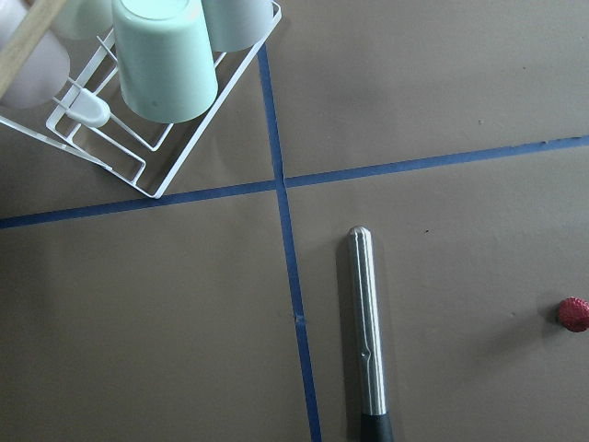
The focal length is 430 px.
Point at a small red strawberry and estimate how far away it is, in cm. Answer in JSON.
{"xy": [574, 315], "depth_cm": 39.0}
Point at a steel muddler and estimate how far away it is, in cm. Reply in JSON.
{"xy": [368, 332], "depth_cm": 39.6}
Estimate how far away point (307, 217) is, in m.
0.419
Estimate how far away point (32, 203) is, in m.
0.421
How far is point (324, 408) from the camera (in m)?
0.409
